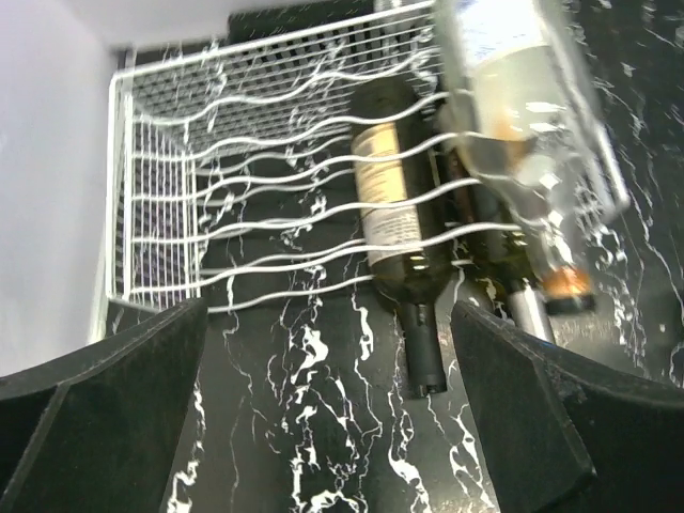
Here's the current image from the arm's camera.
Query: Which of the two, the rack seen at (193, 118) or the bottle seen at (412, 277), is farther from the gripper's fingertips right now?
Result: rack
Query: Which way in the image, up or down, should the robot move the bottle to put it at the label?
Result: up
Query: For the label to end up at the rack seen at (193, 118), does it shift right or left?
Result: left
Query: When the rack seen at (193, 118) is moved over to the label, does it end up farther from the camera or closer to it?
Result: closer
